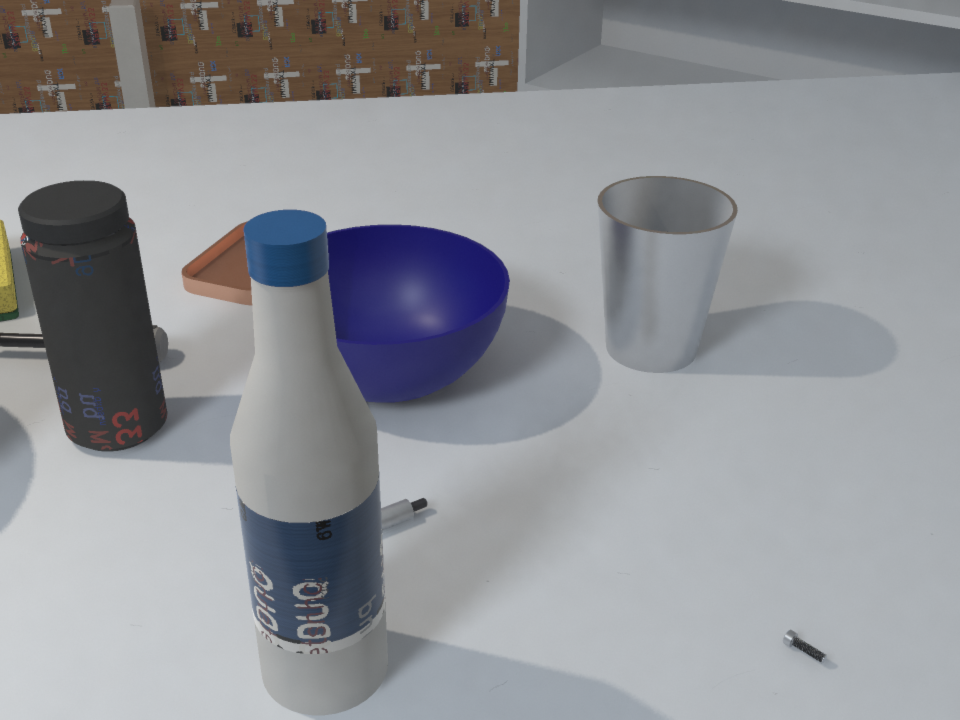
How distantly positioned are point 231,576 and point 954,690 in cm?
36.0

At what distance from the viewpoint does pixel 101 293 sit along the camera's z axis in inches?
24.04

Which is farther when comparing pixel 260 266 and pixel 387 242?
pixel 387 242

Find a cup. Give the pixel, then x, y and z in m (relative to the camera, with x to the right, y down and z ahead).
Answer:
[660,267], at (0.113, -0.058, 0.697)

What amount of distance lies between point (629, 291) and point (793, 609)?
0.237 metres

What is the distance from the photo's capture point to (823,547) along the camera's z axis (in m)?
0.606

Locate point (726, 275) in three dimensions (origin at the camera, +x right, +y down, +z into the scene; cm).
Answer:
(19.3, -6.6, 87.0)

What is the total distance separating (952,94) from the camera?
1.234 metres

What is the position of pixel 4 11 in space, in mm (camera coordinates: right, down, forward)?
(-1148, -841, 2688)

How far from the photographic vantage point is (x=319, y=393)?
0.428 meters

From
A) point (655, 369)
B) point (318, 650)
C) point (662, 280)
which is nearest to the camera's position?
point (318, 650)

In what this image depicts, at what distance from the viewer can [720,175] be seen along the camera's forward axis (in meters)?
1.035

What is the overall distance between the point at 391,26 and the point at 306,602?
262.1 cm

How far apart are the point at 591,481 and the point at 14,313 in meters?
0.437

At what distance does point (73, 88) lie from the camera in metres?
2.817

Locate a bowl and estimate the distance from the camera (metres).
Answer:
[410,304], 0.785 metres

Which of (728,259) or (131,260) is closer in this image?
(131,260)

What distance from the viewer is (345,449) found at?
0.438 meters

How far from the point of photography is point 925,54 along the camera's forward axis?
1.517m
